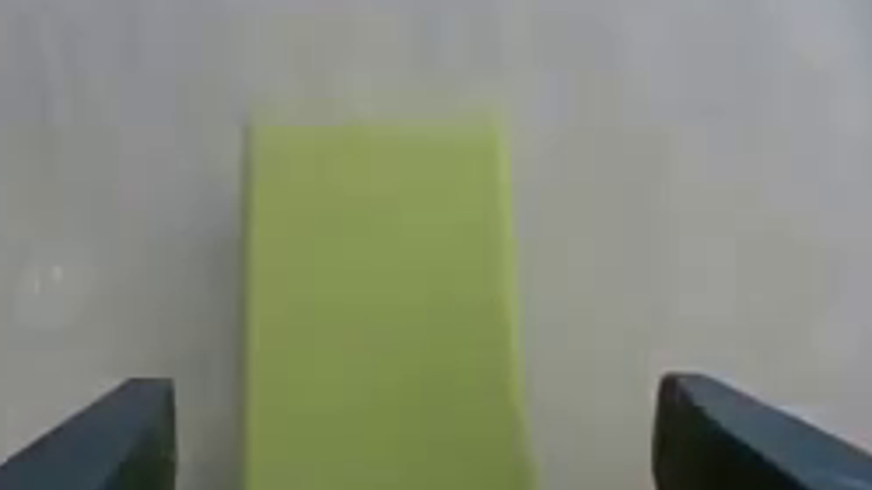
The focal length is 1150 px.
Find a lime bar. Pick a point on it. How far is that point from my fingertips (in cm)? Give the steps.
Where the fingertips would meet: at (447, 437), depth: about 10.9 cm
Lime bar: at (386, 400), depth: about 12.4 cm
Ahead = object depth - fingertip depth = 12.4 - 10.9 = 1.5 cm
Right of the fingertips: about -0.5 cm
Down from the fingertips: about -0.1 cm
Total distance = sqrt(ahead^2 + right^2 + down^2) = sqrt(1.5^2 + (-0.5)^2 + (-0.1)^2) = 1.6 cm
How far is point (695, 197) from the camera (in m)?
0.145
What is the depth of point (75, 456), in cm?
8.6
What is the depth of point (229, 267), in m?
0.140
